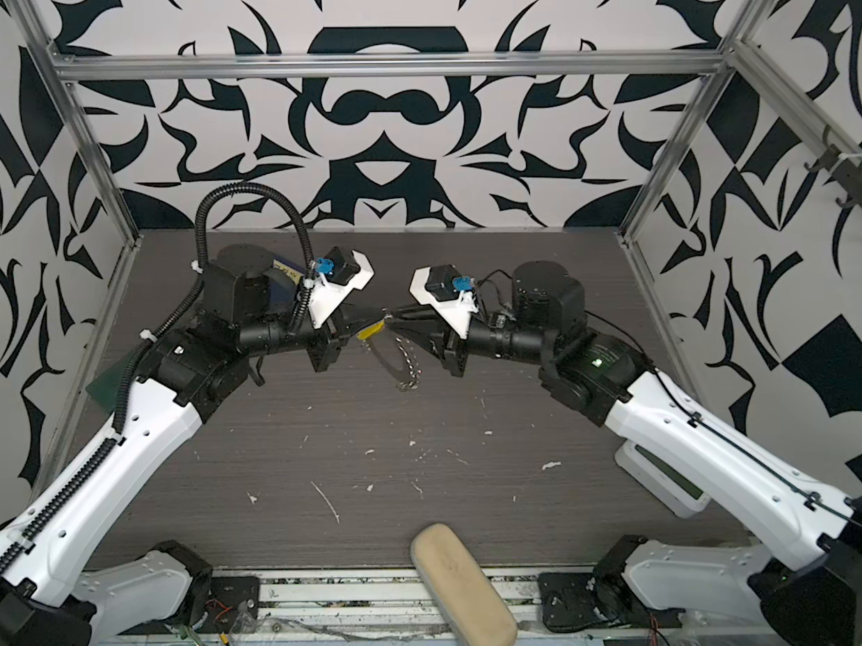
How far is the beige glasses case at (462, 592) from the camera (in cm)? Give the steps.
Edge pixels: (439, 606), (486, 577)
True span ≈ 7.6 cm
Apparent span = √((486 − 439)² + (606 − 577)²) = 55 px
Focal length ≈ 530 px
Depth = focal length × true span ÷ apparent span = 530 × 7.6 ÷ 55 = 73.2 cm
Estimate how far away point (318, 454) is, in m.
0.900
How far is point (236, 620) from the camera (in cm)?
73.5
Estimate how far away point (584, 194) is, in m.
1.198
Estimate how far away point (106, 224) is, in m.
1.179
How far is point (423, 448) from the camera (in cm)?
90.6
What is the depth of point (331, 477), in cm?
87.7
